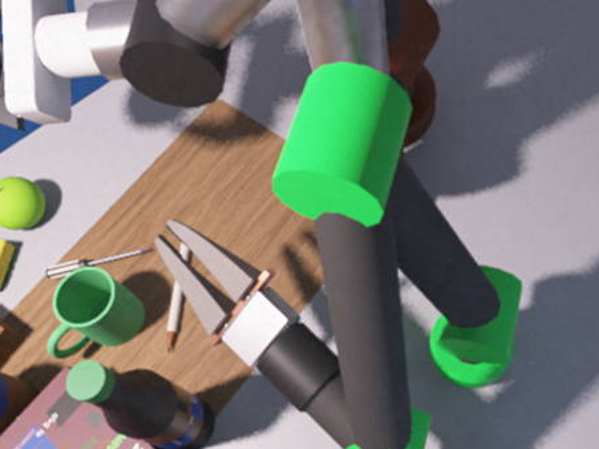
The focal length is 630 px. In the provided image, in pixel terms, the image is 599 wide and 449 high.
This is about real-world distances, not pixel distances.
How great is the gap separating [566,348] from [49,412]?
541 mm

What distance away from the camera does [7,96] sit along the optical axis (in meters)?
0.56

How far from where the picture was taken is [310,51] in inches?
20.06

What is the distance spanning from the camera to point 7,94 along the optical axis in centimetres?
56.1

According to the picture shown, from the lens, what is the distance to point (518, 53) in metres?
0.83

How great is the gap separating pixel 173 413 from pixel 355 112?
0.36 metres

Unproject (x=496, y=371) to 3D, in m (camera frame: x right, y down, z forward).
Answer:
(0.198, 0.148, 0.621)

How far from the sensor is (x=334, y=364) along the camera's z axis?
531 mm

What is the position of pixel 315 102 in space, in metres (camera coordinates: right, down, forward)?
(0.009, -0.067, 0.354)

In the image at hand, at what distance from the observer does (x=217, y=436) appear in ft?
2.22

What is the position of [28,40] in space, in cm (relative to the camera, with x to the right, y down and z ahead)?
(-22.7, -15.5, 56.1)

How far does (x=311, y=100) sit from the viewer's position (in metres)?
0.36

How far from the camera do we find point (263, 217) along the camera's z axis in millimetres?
784

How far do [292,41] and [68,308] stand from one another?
46.3cm

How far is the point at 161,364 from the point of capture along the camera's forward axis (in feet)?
2.38
